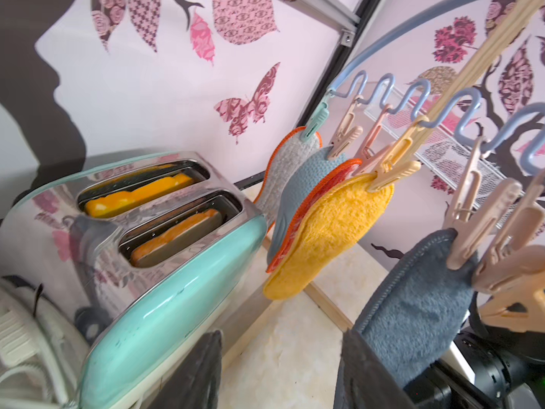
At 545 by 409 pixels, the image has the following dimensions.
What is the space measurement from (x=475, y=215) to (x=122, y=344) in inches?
10.32

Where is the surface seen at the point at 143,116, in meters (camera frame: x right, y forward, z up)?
(-0.184, 0.368, 0.118)

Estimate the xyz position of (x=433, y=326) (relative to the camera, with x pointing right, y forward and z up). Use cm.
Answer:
(11.0, 17.4, -7.8)

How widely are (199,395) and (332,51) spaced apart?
778 millimetres

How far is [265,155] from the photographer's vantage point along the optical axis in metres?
0.776

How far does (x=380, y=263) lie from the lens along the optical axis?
818mm

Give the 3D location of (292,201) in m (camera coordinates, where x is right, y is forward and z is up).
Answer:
(0.023, 0.292, 0.004)

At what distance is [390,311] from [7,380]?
1.005 ft

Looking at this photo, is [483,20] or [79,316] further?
[483,20]

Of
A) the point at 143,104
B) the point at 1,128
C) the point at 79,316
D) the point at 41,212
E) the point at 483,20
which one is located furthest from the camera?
the point at 483,20

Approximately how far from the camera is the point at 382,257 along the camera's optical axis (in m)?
0.810

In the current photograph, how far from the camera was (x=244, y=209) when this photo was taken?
1.073 feet

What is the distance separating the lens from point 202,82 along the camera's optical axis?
0.412 m

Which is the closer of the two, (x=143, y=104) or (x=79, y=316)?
(x=79, y=316)

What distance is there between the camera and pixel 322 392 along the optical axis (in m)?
0.414

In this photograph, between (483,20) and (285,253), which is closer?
(285,253)

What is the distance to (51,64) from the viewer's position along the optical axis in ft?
0.835

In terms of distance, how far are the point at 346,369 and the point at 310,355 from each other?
1.341ft

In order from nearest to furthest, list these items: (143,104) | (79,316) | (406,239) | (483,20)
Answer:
(79,316) < (143,104) < (483,20) < (406,239)

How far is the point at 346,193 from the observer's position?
24.8 cm

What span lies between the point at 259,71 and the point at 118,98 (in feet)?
0.901

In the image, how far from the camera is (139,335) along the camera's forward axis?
209 millimetres

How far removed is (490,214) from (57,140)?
0.416 meters
